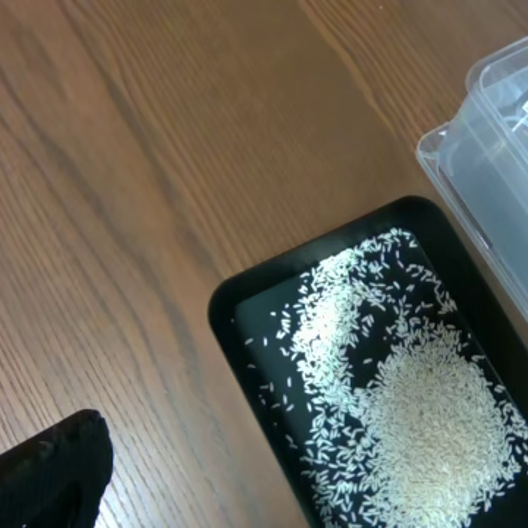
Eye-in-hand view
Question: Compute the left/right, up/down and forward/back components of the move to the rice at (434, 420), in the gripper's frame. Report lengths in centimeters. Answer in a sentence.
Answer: Measured from the fingertips in the gripper's frame, the rice at (434, 420) lies 8.4 cm right, 18.1 cm down and 19.0 cm forward.

